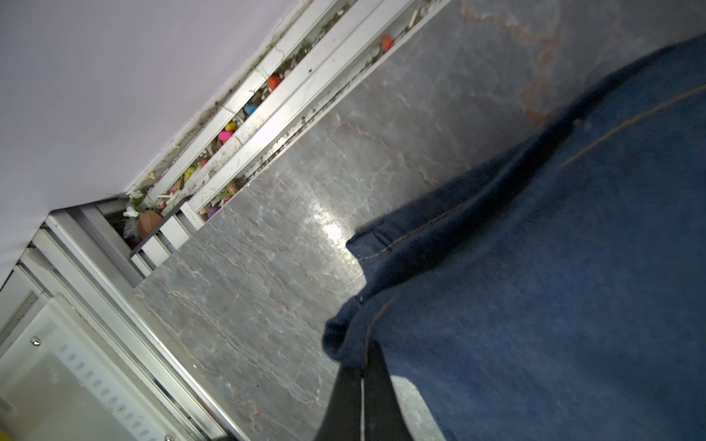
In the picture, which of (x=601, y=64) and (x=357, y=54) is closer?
(x=601, y=64)

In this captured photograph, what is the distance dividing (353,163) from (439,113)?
47 millimetres

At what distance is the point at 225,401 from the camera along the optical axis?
21.7 cm

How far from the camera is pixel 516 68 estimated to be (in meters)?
0.106

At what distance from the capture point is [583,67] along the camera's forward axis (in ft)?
0.330

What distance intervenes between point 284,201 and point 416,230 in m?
0.078

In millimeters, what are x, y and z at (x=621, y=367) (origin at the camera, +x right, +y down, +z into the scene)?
(115, 61, 108)

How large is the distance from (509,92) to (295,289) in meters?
0.154

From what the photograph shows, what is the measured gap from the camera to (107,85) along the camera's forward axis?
0.427 feet

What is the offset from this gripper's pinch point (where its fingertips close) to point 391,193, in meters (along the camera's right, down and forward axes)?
(0.019, -0.063, 0.038)

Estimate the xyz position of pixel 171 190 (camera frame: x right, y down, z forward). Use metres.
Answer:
(-0.169, -0.023, 0.225)

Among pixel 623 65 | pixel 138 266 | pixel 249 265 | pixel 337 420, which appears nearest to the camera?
pixel 337 420

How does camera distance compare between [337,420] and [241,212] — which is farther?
[241,212]

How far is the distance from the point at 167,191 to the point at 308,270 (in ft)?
0.549

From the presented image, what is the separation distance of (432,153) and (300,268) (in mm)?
101

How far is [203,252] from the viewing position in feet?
0.566

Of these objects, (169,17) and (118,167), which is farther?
(118,167)

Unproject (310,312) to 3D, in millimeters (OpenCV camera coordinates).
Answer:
(-31, 60, 167)

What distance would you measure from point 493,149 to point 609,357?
0.098m

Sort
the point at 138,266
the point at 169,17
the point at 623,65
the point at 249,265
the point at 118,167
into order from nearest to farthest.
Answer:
the point at 623,65
the point at 169,17
the point at 249,265
the point at 118,167
the point at 138,266

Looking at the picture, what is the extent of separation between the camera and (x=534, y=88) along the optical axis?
106 millimetres

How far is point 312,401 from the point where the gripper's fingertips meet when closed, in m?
0.132

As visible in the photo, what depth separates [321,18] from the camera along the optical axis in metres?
0.161

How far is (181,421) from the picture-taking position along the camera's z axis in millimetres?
239

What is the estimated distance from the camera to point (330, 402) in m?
0.067

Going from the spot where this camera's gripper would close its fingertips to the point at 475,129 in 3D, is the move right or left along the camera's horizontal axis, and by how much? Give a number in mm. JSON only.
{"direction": "right", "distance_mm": 56}

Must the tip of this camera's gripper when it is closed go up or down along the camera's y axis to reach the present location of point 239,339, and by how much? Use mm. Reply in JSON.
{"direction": "down", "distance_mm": 36}
